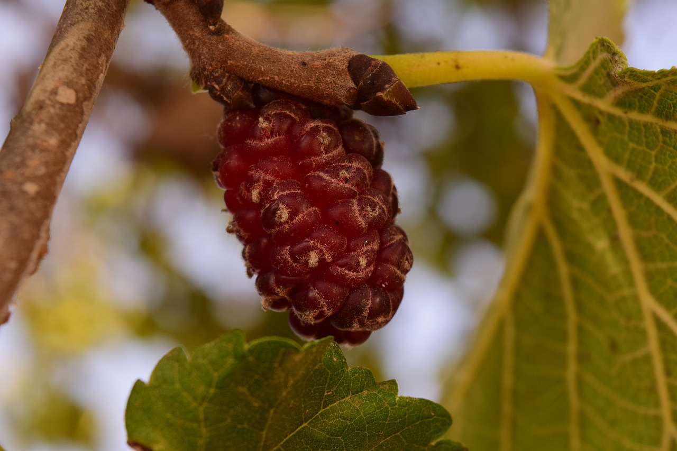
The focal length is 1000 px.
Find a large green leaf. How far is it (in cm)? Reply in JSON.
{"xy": [277, 402], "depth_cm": 7.9}
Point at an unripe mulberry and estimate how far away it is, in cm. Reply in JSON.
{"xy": [314, 214], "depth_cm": 8.2}
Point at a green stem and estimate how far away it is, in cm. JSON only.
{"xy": [469, 67], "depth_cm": 9.0}
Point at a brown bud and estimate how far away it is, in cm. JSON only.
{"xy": [379, 87], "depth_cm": 8.2}
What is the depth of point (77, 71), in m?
0.071
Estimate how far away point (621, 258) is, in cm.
10.6
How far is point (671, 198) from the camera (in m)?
0.097
